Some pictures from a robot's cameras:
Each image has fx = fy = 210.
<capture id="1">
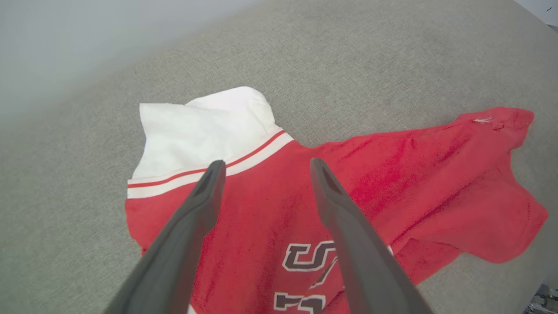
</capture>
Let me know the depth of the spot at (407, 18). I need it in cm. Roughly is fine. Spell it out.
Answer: thirty-one centimetres
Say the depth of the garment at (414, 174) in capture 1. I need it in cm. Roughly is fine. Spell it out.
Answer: twenty centimetres
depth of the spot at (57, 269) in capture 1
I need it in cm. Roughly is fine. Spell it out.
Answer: eighteen centimetres
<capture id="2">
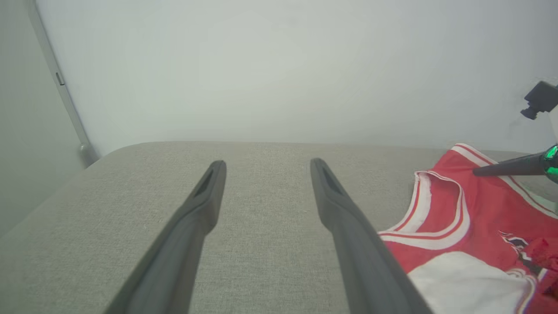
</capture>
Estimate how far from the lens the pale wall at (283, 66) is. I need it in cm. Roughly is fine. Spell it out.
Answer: fifty-eight centimetres
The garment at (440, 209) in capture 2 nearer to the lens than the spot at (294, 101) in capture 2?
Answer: yes
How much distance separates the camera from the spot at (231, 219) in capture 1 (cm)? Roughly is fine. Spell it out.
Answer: nineteen centimetres
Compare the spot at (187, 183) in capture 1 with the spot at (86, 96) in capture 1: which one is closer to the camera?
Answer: the spot at (187, 183) in capture 1
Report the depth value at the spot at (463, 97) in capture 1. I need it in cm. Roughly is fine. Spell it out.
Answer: twenty-six centimetres
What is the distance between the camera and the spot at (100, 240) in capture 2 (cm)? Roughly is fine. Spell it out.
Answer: twenty-five centimetres
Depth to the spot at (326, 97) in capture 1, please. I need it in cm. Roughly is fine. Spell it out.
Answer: twenty-five centimetres
